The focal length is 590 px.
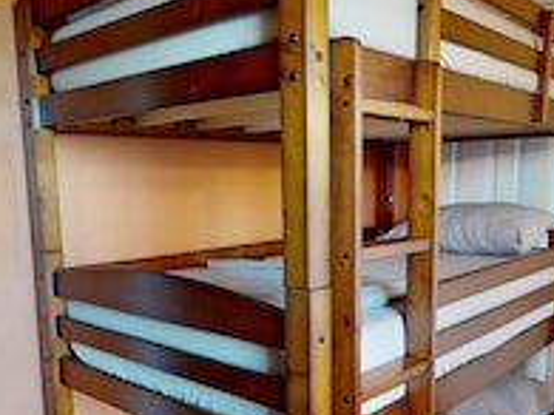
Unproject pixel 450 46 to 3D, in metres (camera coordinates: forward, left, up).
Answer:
(1.39, -0.39, 0.35)

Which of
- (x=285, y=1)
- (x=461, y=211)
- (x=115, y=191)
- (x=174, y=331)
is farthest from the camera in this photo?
(x=461, y=211)

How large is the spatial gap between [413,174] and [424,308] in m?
0.30

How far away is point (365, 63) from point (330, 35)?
82mm

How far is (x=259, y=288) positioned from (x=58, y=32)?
2.87 ft

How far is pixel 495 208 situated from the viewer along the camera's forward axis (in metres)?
2.27

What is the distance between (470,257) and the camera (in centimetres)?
222

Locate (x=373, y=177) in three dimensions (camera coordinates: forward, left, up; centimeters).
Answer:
(312, -49, 13)

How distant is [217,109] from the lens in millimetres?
1457

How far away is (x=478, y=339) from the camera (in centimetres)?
163

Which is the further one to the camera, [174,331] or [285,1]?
[174,331]

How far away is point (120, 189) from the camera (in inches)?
77.4

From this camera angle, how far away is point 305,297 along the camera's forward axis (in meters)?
1.04

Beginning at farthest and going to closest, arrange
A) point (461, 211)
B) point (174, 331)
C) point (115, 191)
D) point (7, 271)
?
point (461, 211) > point (115, 191) > point (7, 271) > point (174, 331)

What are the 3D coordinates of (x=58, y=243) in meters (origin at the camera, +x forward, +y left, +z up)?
(1.70, 0.65, -0.12)

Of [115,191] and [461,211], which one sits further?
[461,211]

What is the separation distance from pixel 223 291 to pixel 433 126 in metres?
0.56

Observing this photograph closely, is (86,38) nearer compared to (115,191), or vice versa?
(86,38)

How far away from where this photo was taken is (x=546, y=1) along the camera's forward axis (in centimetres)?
281

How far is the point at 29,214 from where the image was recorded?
1.69 metres

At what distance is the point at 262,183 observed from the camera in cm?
251

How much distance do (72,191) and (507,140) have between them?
2.10m

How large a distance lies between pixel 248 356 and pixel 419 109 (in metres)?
0.62
